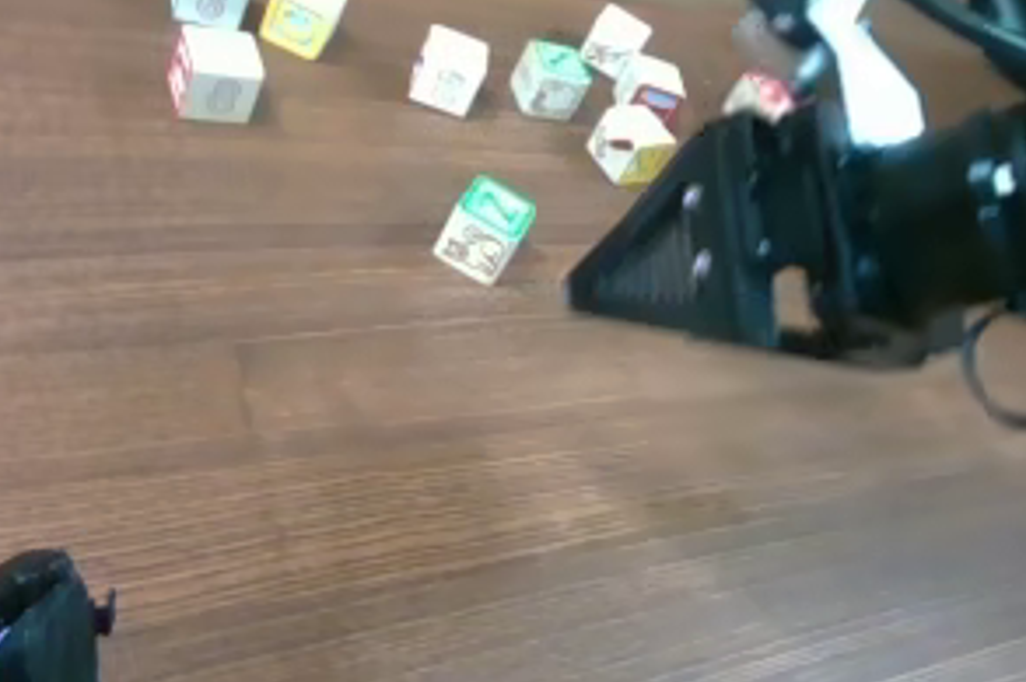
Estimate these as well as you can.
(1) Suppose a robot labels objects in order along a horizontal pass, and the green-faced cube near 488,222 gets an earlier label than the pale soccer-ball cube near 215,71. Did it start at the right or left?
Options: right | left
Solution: right
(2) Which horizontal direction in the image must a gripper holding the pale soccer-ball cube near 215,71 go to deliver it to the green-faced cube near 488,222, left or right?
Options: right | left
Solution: right
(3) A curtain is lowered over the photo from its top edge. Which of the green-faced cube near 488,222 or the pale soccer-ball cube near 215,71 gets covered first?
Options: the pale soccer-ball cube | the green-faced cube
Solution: the pale soccer-ball cube
